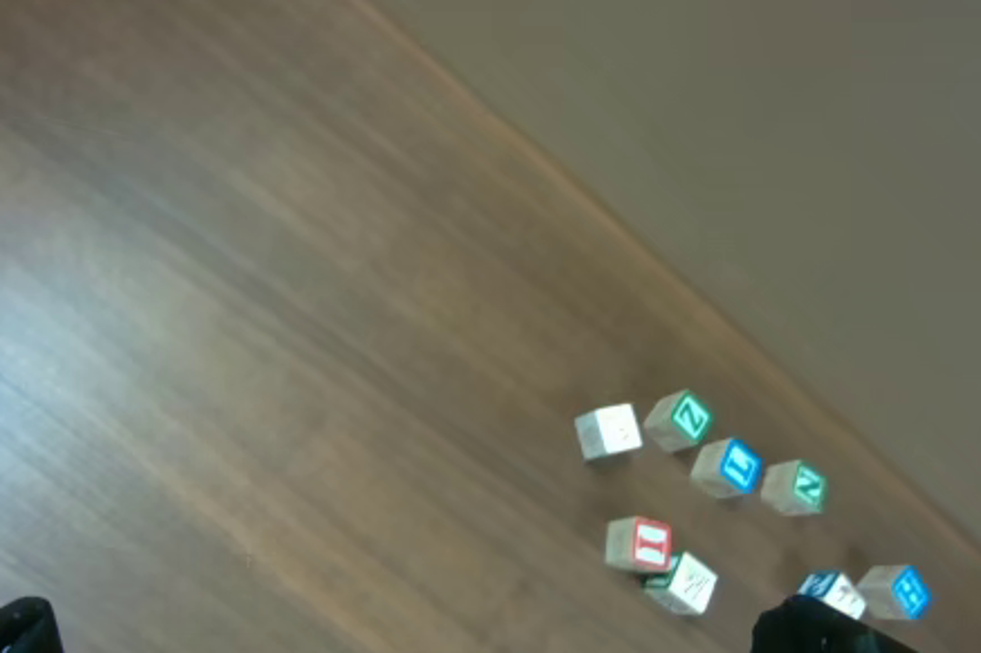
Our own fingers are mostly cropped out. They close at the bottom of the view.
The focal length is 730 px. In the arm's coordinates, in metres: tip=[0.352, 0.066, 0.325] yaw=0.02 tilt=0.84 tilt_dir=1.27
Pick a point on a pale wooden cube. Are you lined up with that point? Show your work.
Pale wooden cube: at (607, 429)
Going straight down, the gripper lands at: (213, 625)
Offset right in the image ≈ 0.244 m
Offset up in the image ≈ 0.128 m
Image right, in the arm's axes = (cos(yaw), sin(yaw)) = (cos(0.02), sin(0.02)) = (1.000, 0.020)
Image up, in the arm's axes = (-sin(yaw), cos(yaw)) = (-0.020, 1.000)
Move = offset right * image right + offset up * image up = 0.244 * (1.000, 0.020) + 0.128 * (-0.020, 1.000) = (0.241, 0.133) m
New position = tip + move = (0.352, 0.066) + (0.241, 0.133) = (0.593, 0.199) m
Distance to move = sqrt(0.241^2 + 0.133^2) = 0.275 m
Lined up (within 0.02 m)? 0.275 >= 0.02, so no
